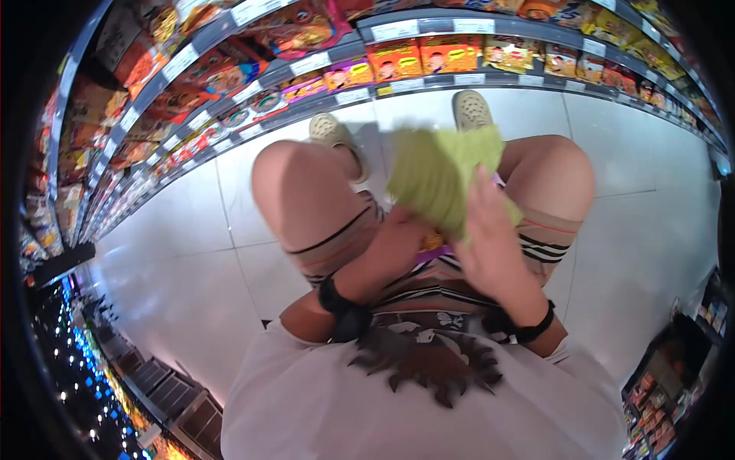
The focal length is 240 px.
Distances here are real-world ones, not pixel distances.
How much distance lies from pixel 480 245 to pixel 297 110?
27.61 inches

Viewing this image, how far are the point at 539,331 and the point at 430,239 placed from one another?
0.23 meters

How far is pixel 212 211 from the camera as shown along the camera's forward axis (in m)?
0.98

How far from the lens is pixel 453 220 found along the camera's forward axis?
22.4cm

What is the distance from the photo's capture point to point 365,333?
1.057 ft

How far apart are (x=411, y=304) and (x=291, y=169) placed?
0.30 m

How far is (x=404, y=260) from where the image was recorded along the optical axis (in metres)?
0.28

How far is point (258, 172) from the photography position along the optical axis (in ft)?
1.07

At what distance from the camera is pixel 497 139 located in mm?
260

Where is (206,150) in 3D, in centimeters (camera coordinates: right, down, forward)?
(-69.4, -33.4, 72.0)

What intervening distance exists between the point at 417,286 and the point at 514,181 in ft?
0.86

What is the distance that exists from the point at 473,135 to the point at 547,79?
60.5cm

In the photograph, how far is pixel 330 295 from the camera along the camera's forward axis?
309mm

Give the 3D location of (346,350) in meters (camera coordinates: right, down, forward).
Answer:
(-0.041, 0.151, 0.275)

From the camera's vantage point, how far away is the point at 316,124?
743mm

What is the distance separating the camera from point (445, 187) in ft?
0.70

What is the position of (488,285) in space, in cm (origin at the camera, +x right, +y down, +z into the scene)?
(13.6, 6.5, 26.4)

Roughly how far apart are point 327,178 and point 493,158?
0.868ft
